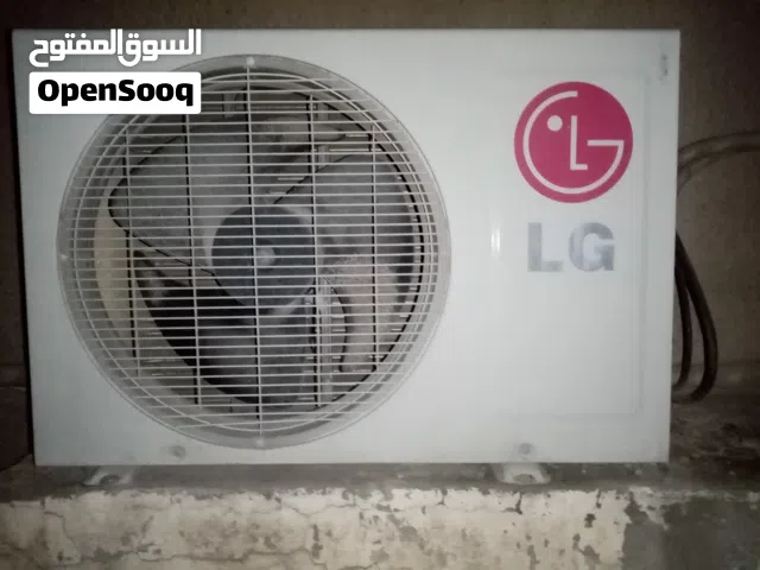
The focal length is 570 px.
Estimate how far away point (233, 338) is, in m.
0.666
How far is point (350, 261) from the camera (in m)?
0.662
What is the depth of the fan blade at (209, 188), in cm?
68.8
